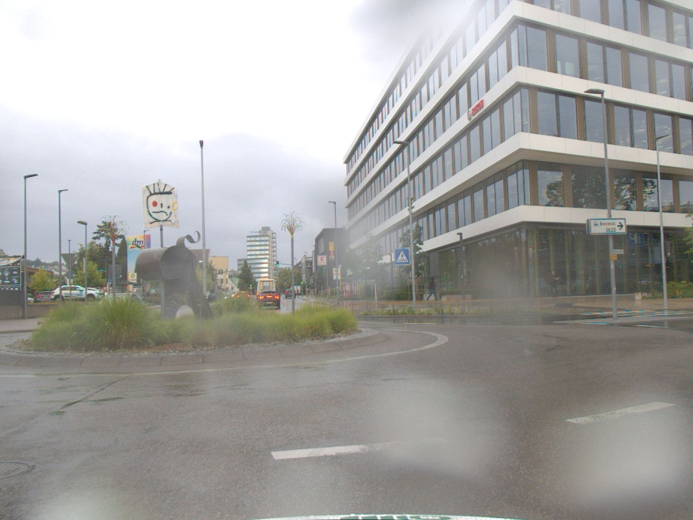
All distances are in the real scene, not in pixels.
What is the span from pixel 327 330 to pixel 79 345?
5262 mm

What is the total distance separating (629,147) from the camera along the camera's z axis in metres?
51.3

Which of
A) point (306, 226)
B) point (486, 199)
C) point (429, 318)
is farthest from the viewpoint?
point (486, 199)

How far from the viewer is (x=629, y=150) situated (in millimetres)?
51288

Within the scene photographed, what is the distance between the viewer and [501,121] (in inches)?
1970

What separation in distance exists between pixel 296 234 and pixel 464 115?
42535mm

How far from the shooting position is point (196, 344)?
570 inches

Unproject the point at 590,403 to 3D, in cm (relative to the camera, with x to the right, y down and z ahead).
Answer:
(269, 151, 768)

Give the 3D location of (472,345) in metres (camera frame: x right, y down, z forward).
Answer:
(2.74, 1.76, 15.14)

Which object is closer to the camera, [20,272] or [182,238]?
[182,238]

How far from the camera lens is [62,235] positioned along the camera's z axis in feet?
157

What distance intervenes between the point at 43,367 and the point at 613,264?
48.0 m

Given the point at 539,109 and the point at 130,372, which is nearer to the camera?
the point at 130,372

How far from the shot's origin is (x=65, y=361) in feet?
44.2

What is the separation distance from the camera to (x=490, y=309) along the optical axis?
32.3 m

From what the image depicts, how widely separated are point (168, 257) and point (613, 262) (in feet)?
141

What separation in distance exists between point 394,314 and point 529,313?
6.28 m

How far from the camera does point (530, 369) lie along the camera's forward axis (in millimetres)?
10795

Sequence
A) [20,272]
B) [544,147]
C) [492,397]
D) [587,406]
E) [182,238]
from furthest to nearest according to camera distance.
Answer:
[544,147], [20,272], [182,238], [492,397], [587,406]

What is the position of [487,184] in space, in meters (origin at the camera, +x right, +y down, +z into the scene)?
(11.49, -5.85, 56.97)

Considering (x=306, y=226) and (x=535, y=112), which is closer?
(x=306, y=226)

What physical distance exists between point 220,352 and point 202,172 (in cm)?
2138

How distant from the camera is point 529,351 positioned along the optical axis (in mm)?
13488
